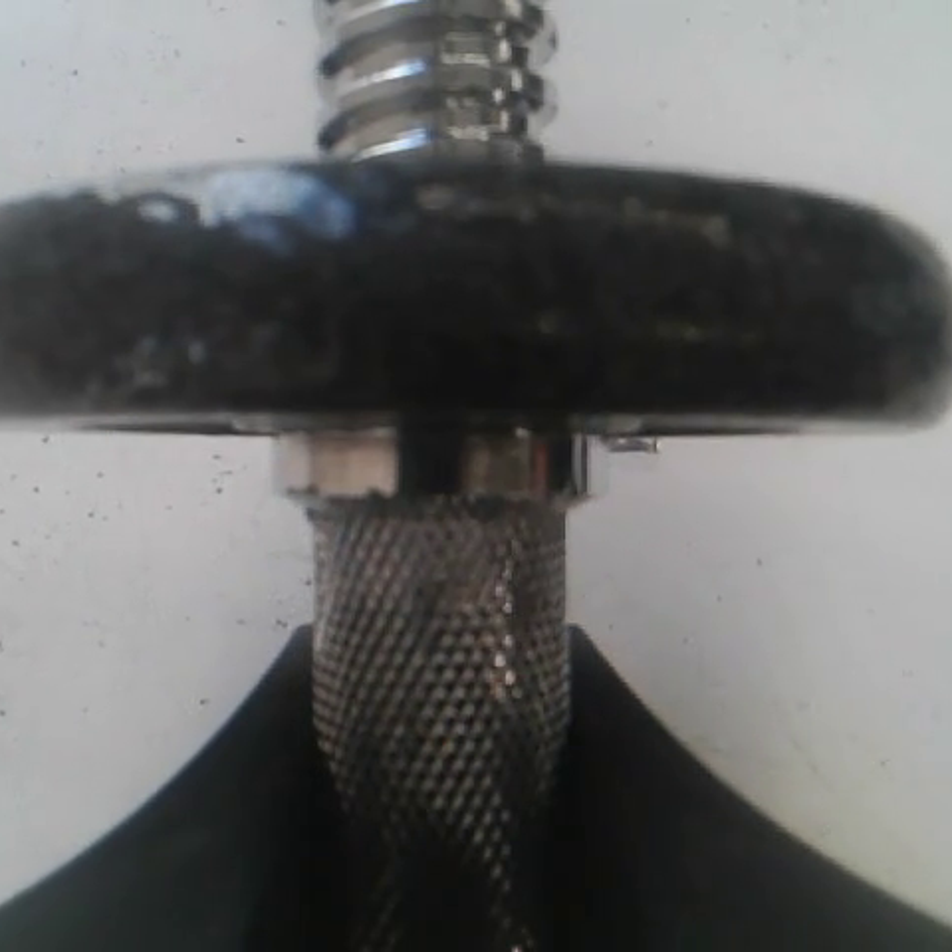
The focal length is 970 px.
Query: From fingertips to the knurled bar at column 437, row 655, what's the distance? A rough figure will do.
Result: The distance separating the knurled bar at column 437, row 655 from the fingertips is 4 cm.
